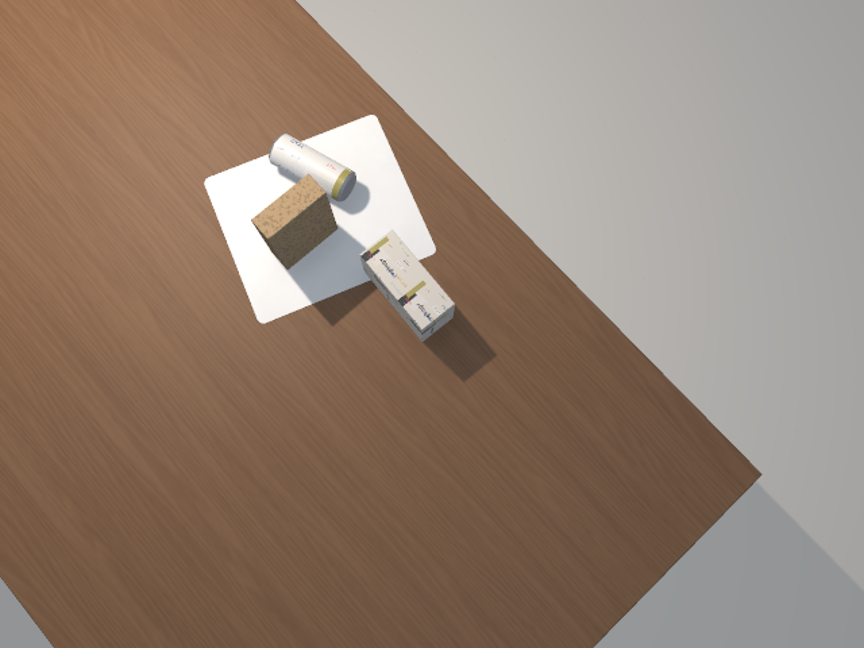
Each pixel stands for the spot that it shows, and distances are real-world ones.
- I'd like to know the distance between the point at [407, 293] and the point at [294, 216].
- approximately 7.5 in
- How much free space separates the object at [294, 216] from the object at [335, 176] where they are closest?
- approximately 0.8 in
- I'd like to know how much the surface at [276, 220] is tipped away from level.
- approximately 1 degree
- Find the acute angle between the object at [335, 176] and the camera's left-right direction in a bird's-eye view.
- approximately 31 degrees
